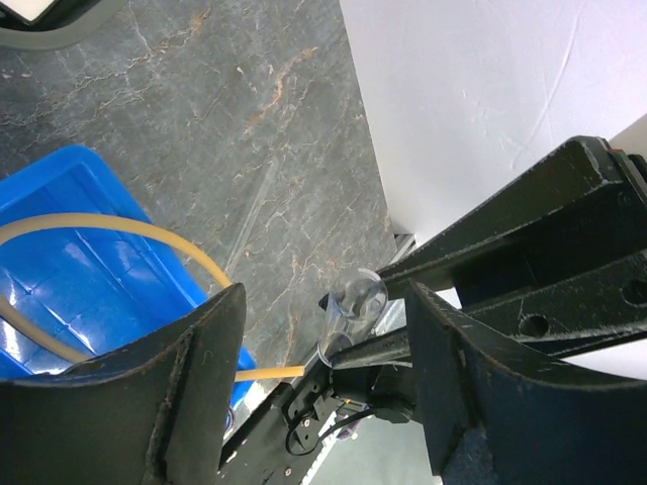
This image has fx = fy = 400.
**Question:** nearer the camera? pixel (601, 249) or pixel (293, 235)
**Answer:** Of pixel (601, 249) and pixel (293, 235), the shallower in depth is pixel (601, 249).

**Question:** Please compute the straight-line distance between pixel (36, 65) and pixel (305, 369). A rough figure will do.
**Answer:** The estimated distance from pixel (305, 369) to pixel (36, 65) is 15 in.

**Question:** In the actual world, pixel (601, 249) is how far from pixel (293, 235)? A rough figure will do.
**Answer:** Measured point to point, pixel (601, 249) and pixel (293, 235) are 14 in apart.

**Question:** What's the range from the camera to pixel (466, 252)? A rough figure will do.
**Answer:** The z-distance from the camera to pixel (466, 252) is 6 in.

